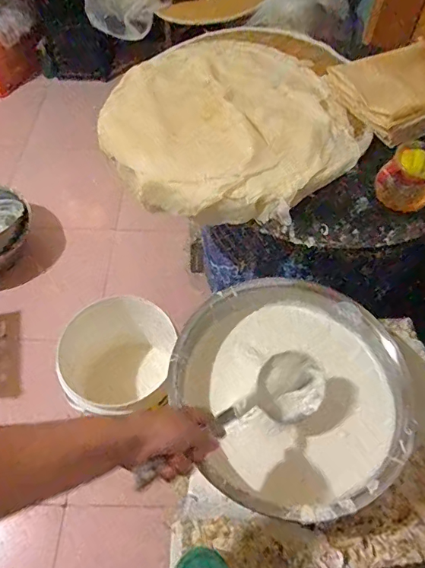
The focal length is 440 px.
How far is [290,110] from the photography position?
90.1 centimetres

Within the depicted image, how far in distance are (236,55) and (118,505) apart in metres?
1.175

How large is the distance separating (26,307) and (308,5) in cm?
160.4

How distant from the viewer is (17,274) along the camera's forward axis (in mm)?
1693

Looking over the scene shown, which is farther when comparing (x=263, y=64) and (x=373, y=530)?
(x=263, y=64)

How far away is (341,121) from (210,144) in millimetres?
280

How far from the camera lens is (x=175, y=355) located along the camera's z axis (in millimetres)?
747

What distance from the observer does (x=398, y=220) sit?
0.783 m

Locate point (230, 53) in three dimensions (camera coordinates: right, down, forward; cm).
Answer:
(4.1, -51.3, 96.7)

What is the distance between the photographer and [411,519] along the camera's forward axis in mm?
705

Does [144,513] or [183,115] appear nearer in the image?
[183,115]

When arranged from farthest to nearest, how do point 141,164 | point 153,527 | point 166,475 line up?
point 153,527 → point 141,164 → point 166,475

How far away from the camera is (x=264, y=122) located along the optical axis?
0.868 meters

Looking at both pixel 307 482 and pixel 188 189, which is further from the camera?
pixel 188 189

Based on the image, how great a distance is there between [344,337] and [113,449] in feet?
1.574

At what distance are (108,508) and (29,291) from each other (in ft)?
2.940

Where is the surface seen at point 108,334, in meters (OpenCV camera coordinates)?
(-0.299, 0.145, 1.259)

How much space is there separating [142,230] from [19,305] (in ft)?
1.862

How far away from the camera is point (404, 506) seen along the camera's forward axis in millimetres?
711

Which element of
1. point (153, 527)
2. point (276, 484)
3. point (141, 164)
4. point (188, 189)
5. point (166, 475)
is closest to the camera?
point (166, 475)

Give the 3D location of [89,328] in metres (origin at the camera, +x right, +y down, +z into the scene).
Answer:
(-0.343, 0.123, 1.220)

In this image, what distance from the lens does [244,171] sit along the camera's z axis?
31.83 inches

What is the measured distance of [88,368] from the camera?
1271 millimetres
